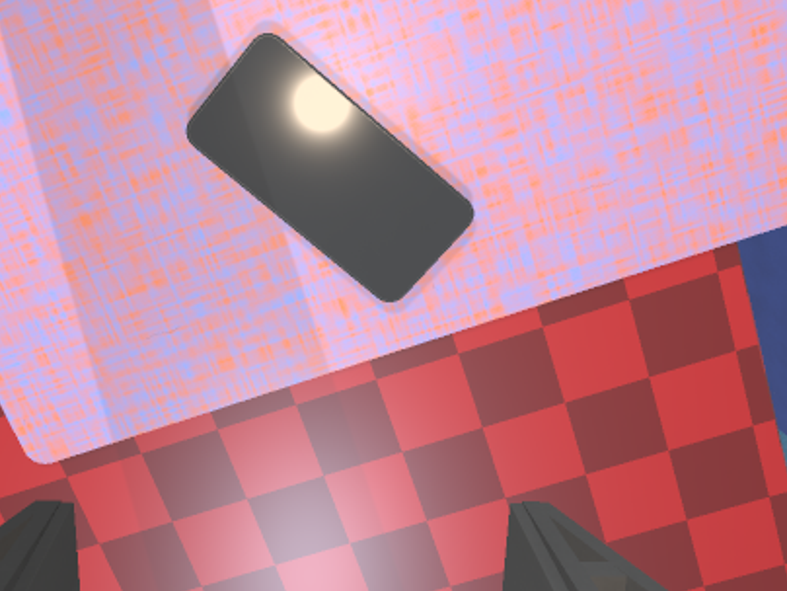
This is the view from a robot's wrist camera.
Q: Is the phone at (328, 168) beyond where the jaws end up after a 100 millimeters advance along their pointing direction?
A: Yep.
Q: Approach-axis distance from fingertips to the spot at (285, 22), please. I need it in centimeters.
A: 25.9 centimeters.
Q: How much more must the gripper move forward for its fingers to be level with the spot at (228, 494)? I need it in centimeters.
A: 26.5 centimeters.
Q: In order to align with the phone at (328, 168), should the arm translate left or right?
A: Right.
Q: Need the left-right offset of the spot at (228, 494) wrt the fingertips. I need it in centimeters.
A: Left by 4.2 centimeters.
